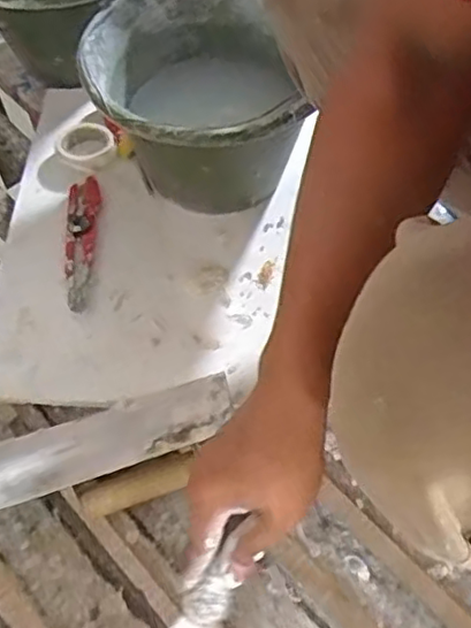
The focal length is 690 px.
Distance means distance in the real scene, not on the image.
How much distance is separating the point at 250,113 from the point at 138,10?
162 millimetres

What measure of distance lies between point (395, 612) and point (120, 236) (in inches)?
17.36

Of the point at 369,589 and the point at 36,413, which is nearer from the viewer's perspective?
the point at 369,589

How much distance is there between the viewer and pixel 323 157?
1.364 feet

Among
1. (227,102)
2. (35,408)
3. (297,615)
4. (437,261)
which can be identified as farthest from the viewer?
(227,102)

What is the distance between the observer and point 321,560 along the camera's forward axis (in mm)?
598

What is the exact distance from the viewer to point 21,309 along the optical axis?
0.695 metres

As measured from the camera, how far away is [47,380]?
653 millimetres

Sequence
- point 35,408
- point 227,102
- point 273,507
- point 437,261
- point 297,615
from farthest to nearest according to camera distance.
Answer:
point 227,102, point 35,408, point 297,615, point 273,507, point 437,261

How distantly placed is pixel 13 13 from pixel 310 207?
49.7 centimetres

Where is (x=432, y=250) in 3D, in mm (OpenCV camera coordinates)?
(81, -26, 278)

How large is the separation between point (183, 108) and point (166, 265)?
0.590 ft

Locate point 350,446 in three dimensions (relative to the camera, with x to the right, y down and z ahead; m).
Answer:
(0.048, 0.055, 0.291)

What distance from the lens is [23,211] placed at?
0.767 m

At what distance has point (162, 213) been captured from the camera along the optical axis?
758mm

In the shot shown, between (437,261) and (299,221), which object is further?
(299,221)

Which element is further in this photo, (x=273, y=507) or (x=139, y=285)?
(x=139, y=285)

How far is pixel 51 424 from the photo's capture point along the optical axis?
0.672 m

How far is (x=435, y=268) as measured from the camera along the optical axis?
270 millimetres

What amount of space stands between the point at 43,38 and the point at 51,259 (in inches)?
11.02

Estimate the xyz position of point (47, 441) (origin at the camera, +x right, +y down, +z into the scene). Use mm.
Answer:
(-163, 110, 624)

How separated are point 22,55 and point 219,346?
446 mm

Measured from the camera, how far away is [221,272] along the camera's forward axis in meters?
0.713
